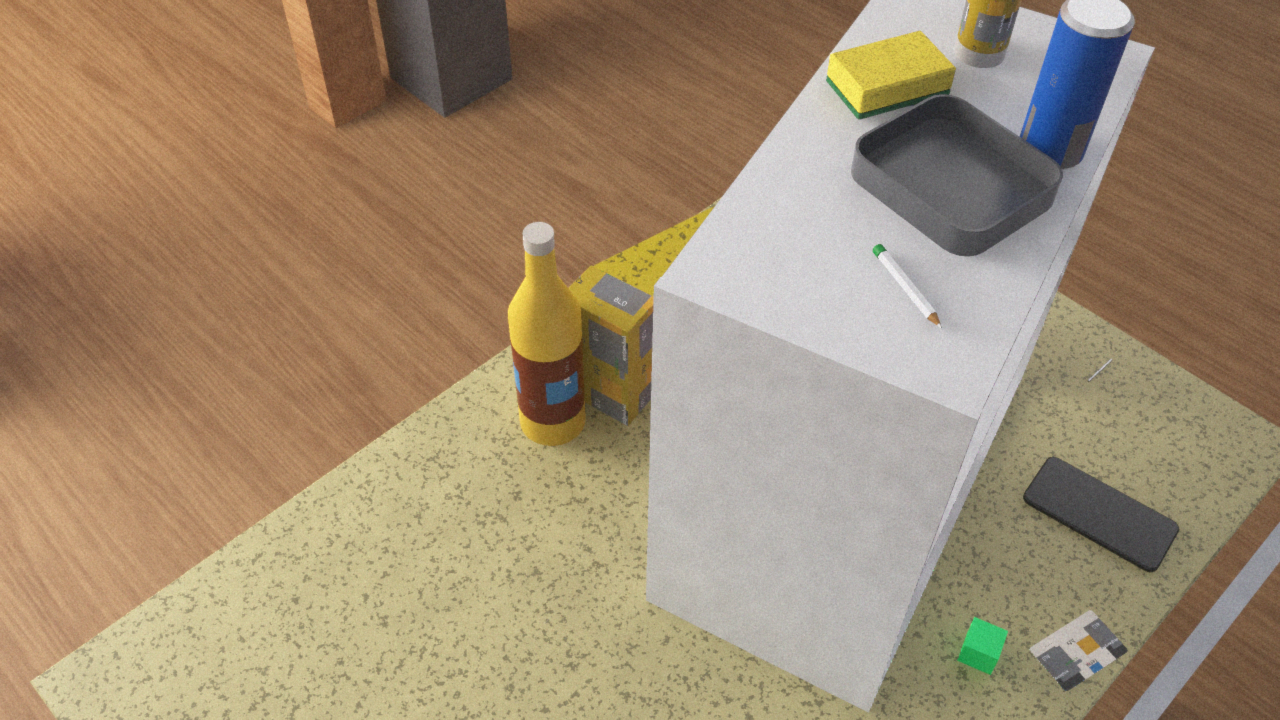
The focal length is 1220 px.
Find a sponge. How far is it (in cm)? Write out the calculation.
Pixel: (889, 74)
Opposite edges: (834, 89), (946, 58)
Size in the image = sqrt((946 - 834)^2 + (89 - 58)^2) = 116 px
True size ≈ 9.7 cm
Depth = focal length * true size / size in the image = 1220 * 9.7 / 116 = 102.0 cm
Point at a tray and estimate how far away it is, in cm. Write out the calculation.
Pixel: (955, 174)
Opposite edges: (888, 120), (1025, 224)
Size in the image = sqrt((1025 - 888)^2 + (224 - 120)^2) = 172 px
True size ≈ 14.2 cm
Depth = focal length * true size / size in the image = 1220 * 14.2 / 172 = 100.7 cm
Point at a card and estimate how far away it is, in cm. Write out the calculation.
Pixel: (1078, 650)
Opposite edges: (1063, 627), (1094, 673)
Size in the image = sqrt((1094 - 1063)^2 + (673 - 627)^2) = 55 px
True size ≈ 5.3 cm
Depth = focal length * true size / size in the image = 1220 * 5.3 / 55 = 117.6 cm
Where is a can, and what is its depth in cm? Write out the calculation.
Pixel: (1076, 77)
Opposite edges: (1042, 66), (1108, 91)
Size in the image = sqrt((1108 - 1042)^2 + (91 - 66)^2) = 71 px
True size ≈ 5.2 cm
Depth = focal length * true size / size in the image = 1220 * 5.2 / 71 = 89.4 cm
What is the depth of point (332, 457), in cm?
217.1
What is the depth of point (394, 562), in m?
1.286
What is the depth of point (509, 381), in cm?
144.3
